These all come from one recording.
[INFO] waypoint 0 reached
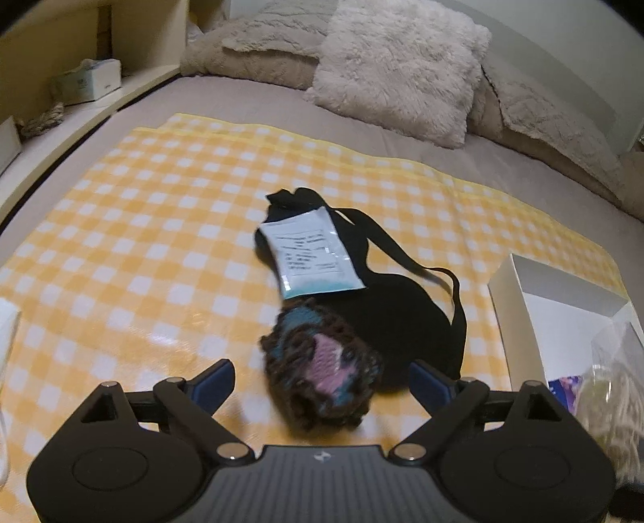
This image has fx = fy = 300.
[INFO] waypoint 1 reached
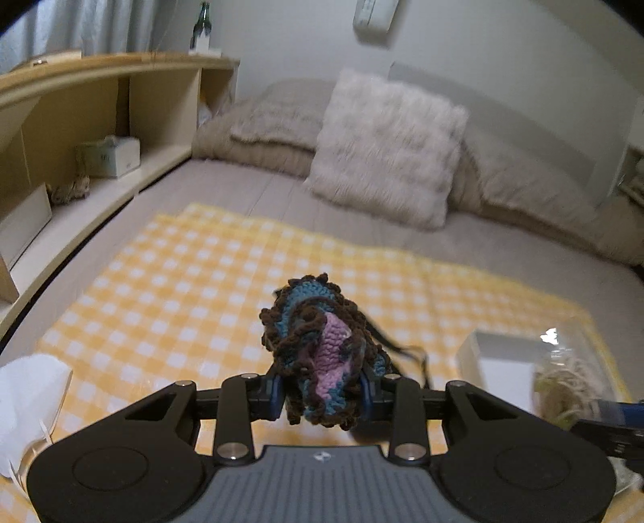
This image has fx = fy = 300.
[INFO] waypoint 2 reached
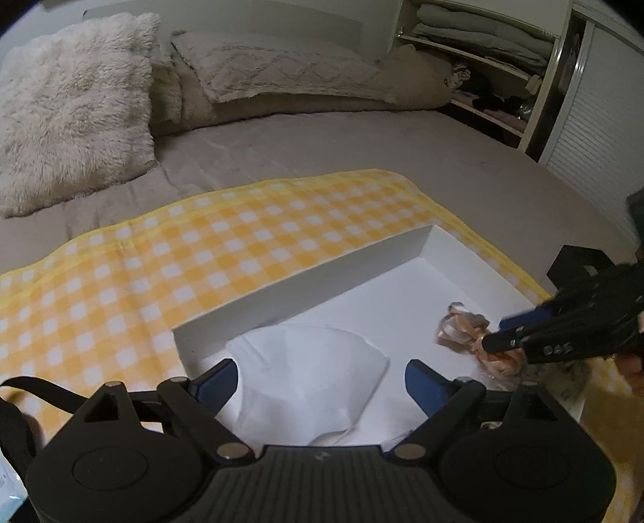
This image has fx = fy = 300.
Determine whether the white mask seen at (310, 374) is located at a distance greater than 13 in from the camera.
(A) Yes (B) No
B
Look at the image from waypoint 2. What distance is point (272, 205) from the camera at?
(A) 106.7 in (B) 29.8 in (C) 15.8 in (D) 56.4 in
C
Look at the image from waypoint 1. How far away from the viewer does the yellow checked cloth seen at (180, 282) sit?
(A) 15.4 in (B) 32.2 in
A
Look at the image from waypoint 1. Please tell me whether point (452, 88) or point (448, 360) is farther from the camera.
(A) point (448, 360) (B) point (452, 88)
B
